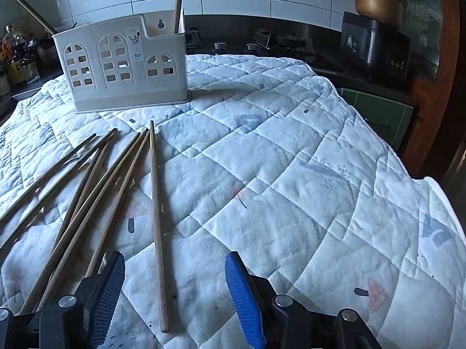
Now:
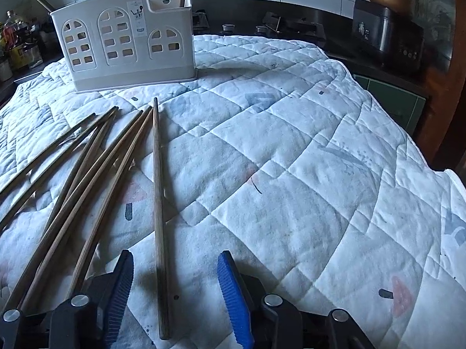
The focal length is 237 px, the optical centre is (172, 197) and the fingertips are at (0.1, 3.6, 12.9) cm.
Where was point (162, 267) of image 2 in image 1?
[161, 272]
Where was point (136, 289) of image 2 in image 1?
[140, 291]
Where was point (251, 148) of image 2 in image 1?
[238, 167]
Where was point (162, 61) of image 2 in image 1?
[157, 84]
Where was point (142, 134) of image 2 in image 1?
[140, 155]
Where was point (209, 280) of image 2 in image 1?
[202, 282]
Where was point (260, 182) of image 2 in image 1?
[246, 198]
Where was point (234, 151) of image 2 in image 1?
[223, 171]
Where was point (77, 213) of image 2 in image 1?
[85, 227]
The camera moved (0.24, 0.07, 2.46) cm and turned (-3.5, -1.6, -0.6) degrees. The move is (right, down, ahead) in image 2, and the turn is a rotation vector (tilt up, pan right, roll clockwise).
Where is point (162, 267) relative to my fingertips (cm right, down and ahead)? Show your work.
In image 1: (161, 272)
Lens distortion: too large to triangulate
Depth by eye ≈ 12.9 cm
Right of the camera = (x - centre x) · depth / focal length = (162 - 172) · 12.9 / 237 = -0.5 cm
Down from the camera = (y - centre y) · depth / focal length = (267 - 197) · 12.9 / 237 = 3.8 cm
Offset = (right, down, depth) - fingertips = (-0.5, 3.8, 12.9) - (0.1, 3.6, 12.9) = (-0.6, 0.2, 0.0) cm
If I closed now, would that point be between the fingertips? yes
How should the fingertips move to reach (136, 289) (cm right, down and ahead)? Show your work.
In image 1: (140, 291)
Lens distortion: small
With the camera's turn undone = (140, 291) rotated by (3.5, 1.6, 0.6) degrees = (146, 274)
Shift in y = 274 - 289 = -15 px
Pixels from centre = 274 - 197 = 77 px
Depth = (focal length · move down - pixels from centre · move ahead) / shift = (237 · 0.07 - 77 · 2.46) / (-15) = (16.59 - 189.42) / (-15) = -172.83 / (-15) = 11.5 cm
Right of the camera ≈ -1.9 cm
Down from the camera ≈ 4.7 cm
Offset = (right, down, depth) - fingertips = (-1.9, 4.7, 11.5) - (0.1, 3.6, 12.9) = (-2.0, 1.1, -1.4) cm
If I closed now, would that point be between the fingertips? yes
